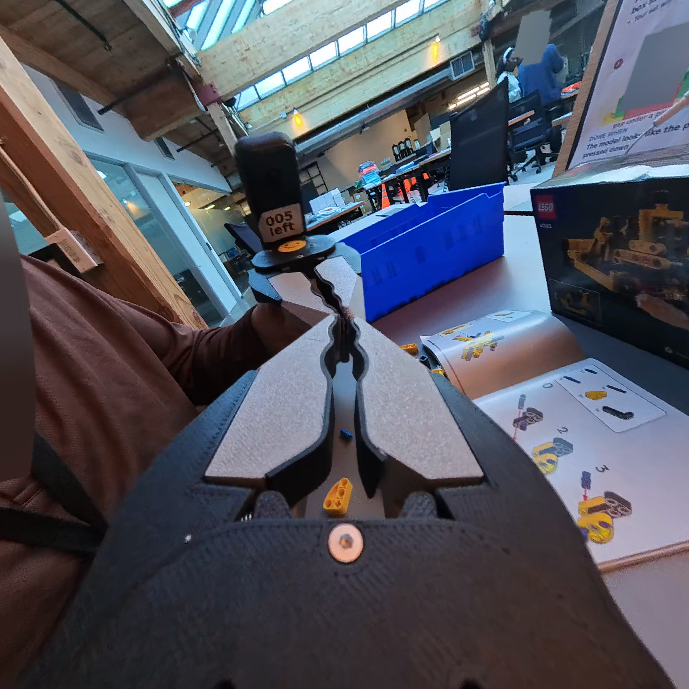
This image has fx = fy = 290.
* **the blue bin @ 429,253 vs the small blue pin @ 346,434 closest:** small blue pin
* **depth to the open instruction booklet @ 615,466 (millimeters):** 156
* **Euclidean distance the open instruction booklet @ 615,466 to the small blue pin @ 346,434 (millimeters):** 179
* **the surface at 247,49 depth (millimeters):** 4045
